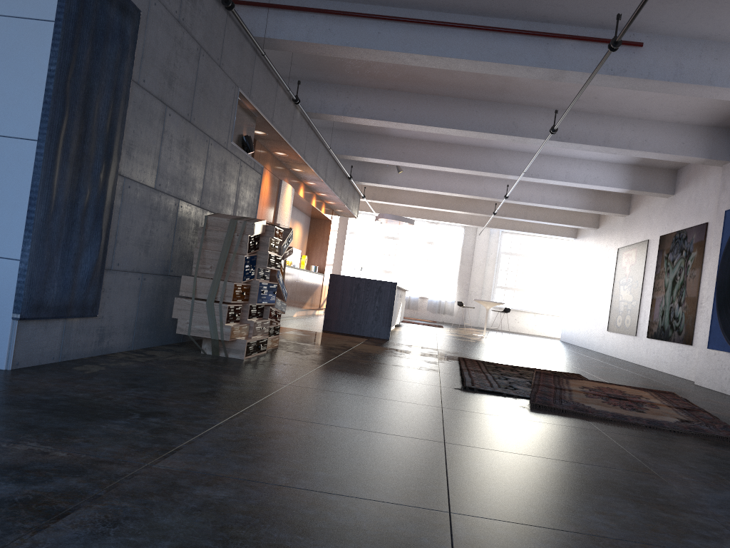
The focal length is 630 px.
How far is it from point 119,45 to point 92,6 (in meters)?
0.36

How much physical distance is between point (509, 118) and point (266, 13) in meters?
4.26

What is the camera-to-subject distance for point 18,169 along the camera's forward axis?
367cm

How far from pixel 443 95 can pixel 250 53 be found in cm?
383

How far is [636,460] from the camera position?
11.6 ft

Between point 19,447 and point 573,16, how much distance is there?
6579 millimetres

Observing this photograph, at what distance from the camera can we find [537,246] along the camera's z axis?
24.2 meters

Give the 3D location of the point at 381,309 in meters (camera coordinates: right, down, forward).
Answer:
(-0.17, 0.36, 10.55)

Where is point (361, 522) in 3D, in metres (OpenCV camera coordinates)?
(-0.09, 0.74, 2.00)

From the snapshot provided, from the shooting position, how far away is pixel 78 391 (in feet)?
11.0

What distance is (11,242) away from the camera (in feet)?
12.0

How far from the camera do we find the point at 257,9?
23.8ft

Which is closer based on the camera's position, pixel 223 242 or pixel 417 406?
pixel 417 406

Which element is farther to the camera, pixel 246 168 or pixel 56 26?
pixel 246 168

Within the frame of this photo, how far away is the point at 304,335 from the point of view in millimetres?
8950

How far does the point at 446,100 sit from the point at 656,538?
8.65 m

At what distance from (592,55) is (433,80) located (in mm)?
2893

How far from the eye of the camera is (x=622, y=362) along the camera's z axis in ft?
43.9

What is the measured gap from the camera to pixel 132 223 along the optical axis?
4.88 meters

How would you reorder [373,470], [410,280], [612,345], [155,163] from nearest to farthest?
[373,470]
[155,163]
[612,345]
[410,280]

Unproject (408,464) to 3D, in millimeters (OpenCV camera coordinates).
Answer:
(76, 778, 2787)

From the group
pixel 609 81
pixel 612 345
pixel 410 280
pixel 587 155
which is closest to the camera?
pixel 609 81

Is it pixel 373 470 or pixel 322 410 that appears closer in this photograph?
pixel 373 470
